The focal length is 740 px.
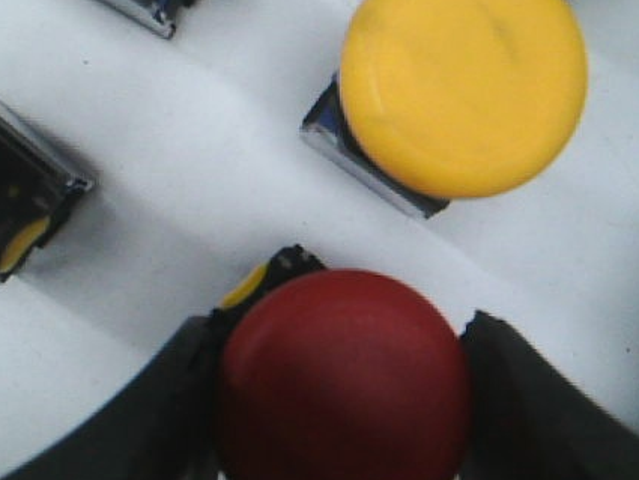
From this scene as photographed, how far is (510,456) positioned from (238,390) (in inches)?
1.48

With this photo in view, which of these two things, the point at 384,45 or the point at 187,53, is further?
the point at 187,53

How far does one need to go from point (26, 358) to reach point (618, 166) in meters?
0.154

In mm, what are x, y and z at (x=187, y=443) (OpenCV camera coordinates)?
(-15, 24, 89)

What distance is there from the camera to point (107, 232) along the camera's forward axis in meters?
0.180

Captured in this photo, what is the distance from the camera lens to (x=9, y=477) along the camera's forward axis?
0.072m

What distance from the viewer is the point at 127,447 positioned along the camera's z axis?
3.03 inches

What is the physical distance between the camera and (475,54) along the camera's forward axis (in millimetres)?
110

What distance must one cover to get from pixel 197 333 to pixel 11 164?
5.9cm

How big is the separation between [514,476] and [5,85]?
147 mm

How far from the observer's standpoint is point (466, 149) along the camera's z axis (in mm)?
110

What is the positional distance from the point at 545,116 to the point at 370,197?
7.7 cm

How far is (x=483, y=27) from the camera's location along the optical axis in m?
0.110

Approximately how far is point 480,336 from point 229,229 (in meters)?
0.089

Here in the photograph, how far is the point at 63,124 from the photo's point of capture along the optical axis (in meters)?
0.179

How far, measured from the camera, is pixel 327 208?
18.4cm

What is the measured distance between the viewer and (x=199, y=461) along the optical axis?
0.095 metres

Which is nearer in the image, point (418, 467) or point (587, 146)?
point (418, 467)

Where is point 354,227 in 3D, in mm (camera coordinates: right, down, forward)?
(9, -3, 185)

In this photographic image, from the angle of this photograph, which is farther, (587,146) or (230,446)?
(587,146)

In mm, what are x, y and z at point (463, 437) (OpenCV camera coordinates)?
(21, 28, 108)
